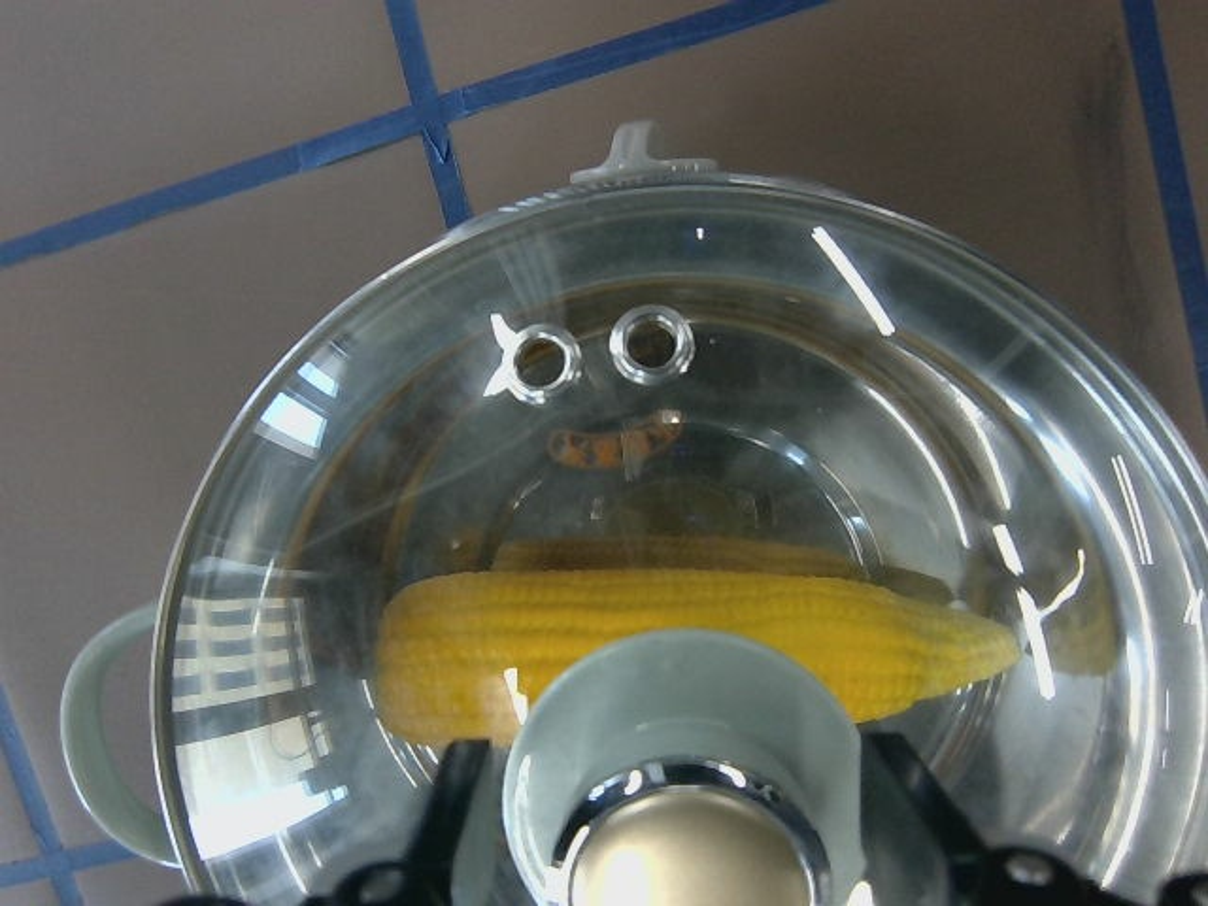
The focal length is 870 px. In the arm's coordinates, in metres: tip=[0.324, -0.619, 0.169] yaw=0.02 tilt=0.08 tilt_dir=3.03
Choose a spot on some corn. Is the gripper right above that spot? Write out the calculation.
Corn: at (472, 642)
Going straight down, the gripper lands at: (674, 775)
Offset right in the picture ~ -0.050 m
Offset up in the picture ~ 0.008 m
Picture right, in the arm's axes = (cos(yaw), sin(yaw)) = (cos(0.02), sin(0.02)) = (1.000, 0.020)
Picture up, in the arm's axes = (-sin(yaw), cos(yaw)) = (-0.020, 1.000)
Move = offset right * picture right + offset up * picture up = -0.050 * (1.000, 0.020) + 0.008 * (-0.020, 1.000) = (-0.050, 0.007) m
Target = tip + move = (0.324, -0.619) + (-0.050, 0.007) = (0.274, -0.612) m
Length of the move = sqrt((-0.050)**2 + 0.007**2) = 0.050 m
Lined up (within 0.02 m)? 0.050 >= 0.02, so no
